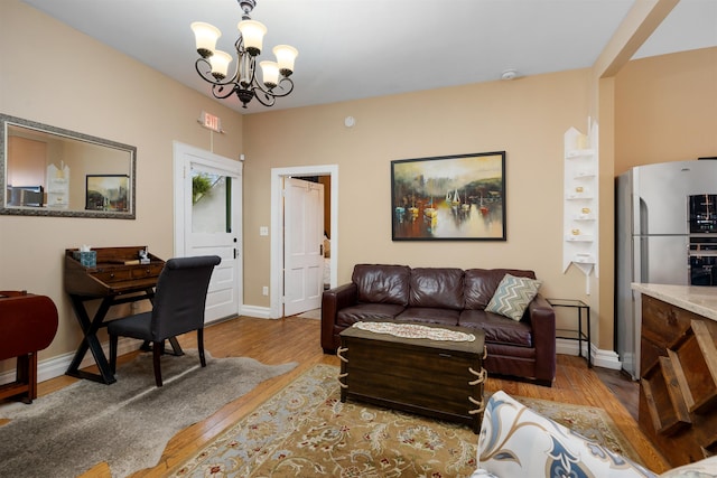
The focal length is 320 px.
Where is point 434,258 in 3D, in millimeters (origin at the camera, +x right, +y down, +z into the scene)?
(898, 226, 3846)

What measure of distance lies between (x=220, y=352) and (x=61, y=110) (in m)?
2.56

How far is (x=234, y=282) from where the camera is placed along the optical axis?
15.2 ft

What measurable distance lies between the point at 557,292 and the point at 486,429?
314 cm

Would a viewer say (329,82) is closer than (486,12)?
No

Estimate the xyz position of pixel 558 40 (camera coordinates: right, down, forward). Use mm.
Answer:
(1773, -1758, 2871)

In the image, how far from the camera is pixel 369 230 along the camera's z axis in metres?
4.13

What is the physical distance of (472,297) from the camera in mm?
3363

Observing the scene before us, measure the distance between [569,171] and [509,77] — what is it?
1.19 m

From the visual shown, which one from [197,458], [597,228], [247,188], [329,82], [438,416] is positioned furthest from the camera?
[247,188]

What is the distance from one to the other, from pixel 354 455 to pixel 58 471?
151cm

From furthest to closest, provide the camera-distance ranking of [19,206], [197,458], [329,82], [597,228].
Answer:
[329,82], [597,228], [19,206], [197,458]

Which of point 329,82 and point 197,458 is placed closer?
point 197,458

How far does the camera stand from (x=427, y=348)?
2064 millimetres

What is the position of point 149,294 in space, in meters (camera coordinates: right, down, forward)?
(-2.02, 0.54, 3.14)

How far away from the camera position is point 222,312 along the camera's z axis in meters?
4.44

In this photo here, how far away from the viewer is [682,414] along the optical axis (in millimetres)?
1564

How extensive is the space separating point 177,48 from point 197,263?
2091mm

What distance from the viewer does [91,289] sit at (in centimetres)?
260

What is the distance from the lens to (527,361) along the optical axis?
2643 millimetres

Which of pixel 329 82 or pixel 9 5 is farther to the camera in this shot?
pixel 329 82

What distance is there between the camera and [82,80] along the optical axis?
2863 mm

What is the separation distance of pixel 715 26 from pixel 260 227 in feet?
16.8
